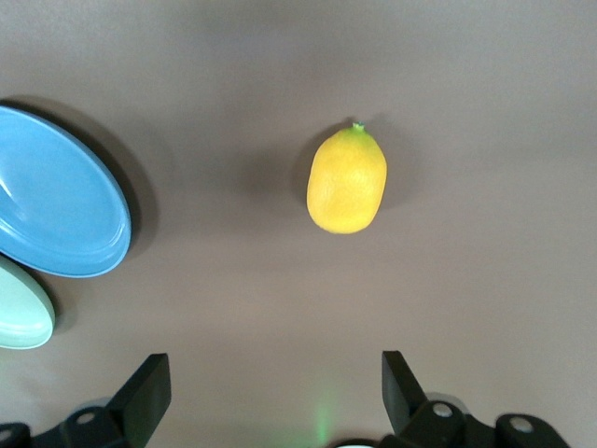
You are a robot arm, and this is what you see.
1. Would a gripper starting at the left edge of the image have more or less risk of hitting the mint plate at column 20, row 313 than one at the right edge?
more
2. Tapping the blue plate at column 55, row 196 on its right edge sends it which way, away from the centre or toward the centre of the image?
away from the centre
